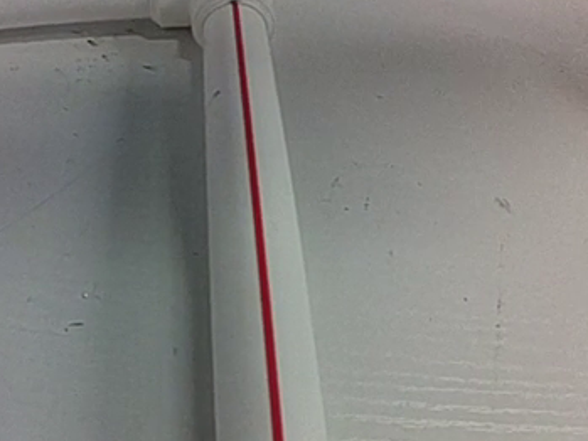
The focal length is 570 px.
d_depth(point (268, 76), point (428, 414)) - 4.8 centimeters
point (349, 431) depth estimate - 14.3 centimeters
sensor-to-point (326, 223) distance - 18.6 centimeters
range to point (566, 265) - 18.8 centimeters
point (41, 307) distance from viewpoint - 15.4 centimeters
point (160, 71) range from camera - 22.6 centimeters
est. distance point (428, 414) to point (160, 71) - 16.6 centimeters
